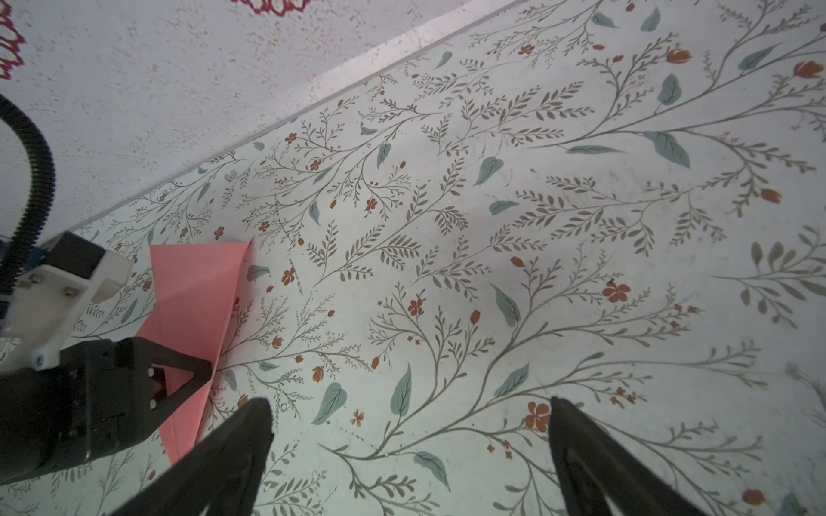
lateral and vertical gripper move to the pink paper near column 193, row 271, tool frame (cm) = 23 to the left, 7 down
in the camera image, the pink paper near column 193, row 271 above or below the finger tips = above
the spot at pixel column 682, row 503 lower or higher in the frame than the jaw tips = lower
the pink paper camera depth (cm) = 31
